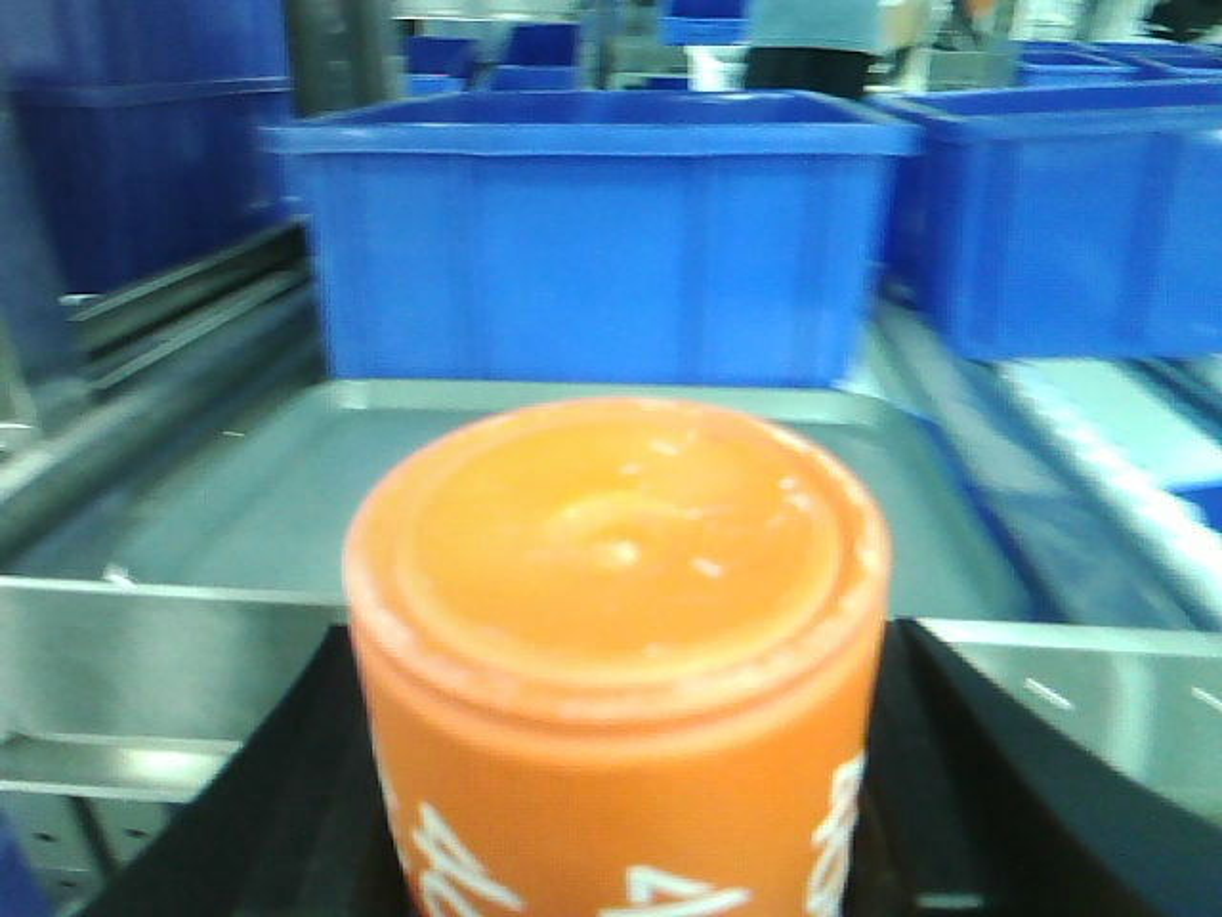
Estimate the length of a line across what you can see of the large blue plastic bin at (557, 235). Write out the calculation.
Actual size: about 32.6 cm
Edges: (312, 232), (879, 240)
Size in pixels = sqrt((879 - 312)^2 + (240 - 232)^2) = 567 px
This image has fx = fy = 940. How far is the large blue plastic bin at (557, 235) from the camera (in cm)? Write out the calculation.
Distance = focal length * actual size / size in pixels = 940 * 32.6 / 567 = 54.0 cm
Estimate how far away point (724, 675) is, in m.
0.066
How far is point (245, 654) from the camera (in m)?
0.334
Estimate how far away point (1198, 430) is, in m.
0.601
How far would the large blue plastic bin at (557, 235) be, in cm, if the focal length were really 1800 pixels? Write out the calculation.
Distance = focal length * actual size / size in pixels = 1800 * 32.6 / 567 = 103.5 cm
